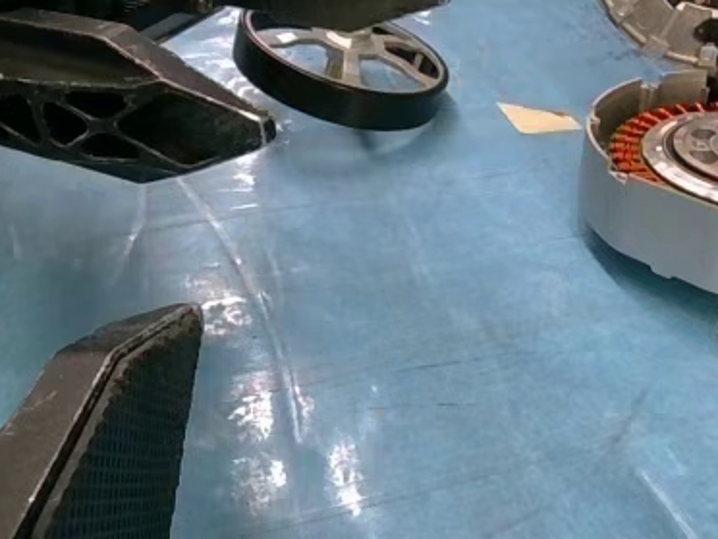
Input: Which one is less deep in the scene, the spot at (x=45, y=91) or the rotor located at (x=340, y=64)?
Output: the spot at (x=45, y=91)
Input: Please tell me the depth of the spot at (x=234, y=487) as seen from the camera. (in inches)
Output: around 6.3 inches
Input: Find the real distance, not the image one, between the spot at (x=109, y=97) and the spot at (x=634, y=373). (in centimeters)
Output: around 13.2 centimeters
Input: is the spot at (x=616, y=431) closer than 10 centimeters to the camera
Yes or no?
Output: no
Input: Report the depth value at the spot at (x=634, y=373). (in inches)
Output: around 7.1 inches
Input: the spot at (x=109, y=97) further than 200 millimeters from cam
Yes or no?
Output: no
